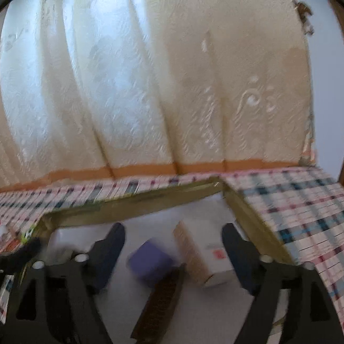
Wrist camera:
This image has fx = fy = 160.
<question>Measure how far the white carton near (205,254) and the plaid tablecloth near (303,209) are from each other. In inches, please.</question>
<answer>approximately 8.0 inches</answer>
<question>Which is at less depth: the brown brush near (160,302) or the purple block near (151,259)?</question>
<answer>the brown brush</answer>
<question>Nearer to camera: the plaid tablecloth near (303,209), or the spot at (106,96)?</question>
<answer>the plaid tablecloth near (303,209)</answer>
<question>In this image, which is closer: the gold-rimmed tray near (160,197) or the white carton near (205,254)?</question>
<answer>the white carton</answer>
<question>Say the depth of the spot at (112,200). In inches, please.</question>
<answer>approximately 8.5 inches</answer>
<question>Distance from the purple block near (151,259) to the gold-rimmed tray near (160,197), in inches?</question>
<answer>approximately 3.8 inches</answer>
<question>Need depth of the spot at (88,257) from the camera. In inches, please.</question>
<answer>approximately 2.7 inches</answer>
